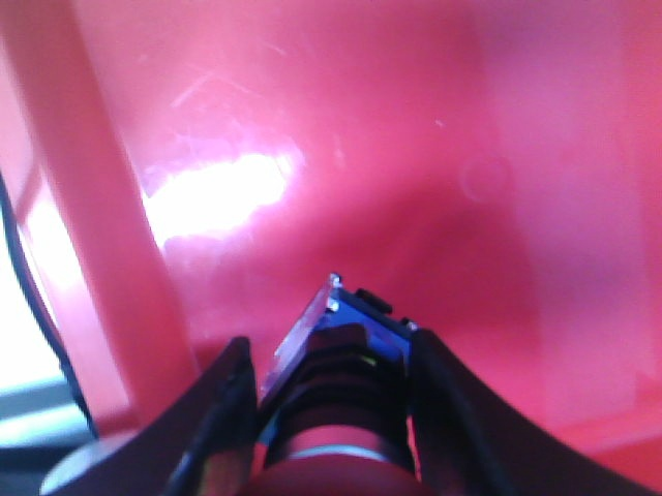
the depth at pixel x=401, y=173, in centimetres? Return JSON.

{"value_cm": 16.7}

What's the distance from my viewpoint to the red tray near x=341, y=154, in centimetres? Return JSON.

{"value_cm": 16.5}

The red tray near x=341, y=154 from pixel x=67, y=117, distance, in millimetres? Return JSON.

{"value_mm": 82}

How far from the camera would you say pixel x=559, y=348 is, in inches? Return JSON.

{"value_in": 7.1}

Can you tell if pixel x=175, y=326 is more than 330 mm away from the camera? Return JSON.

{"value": false}

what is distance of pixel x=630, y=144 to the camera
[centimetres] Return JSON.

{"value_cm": 16.9}

